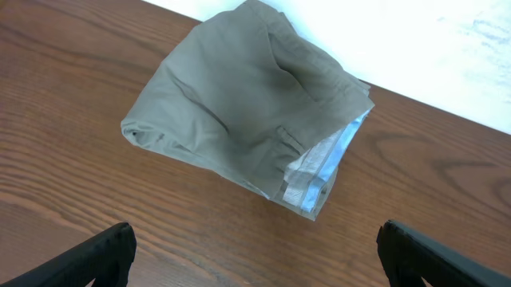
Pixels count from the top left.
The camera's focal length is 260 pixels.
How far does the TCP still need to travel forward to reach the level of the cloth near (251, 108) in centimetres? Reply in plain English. 26.8 cm from the fingertips.
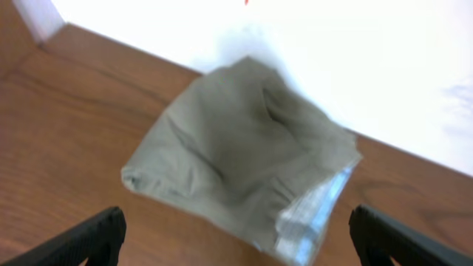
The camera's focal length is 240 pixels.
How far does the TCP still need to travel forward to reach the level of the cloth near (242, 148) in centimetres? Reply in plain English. 23.2 cm from the fingertips.
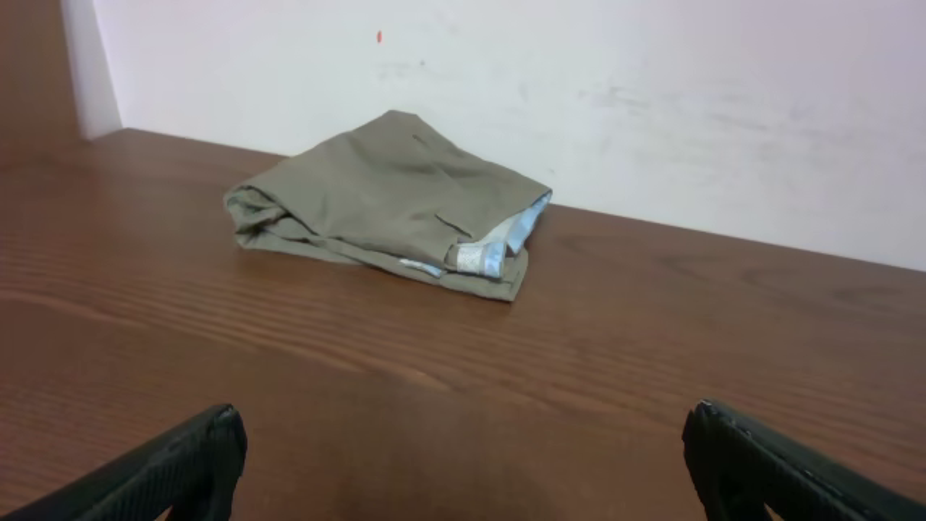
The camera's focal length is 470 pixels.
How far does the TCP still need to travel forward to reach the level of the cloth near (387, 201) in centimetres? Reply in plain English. 38.4 cm from the fingertips.
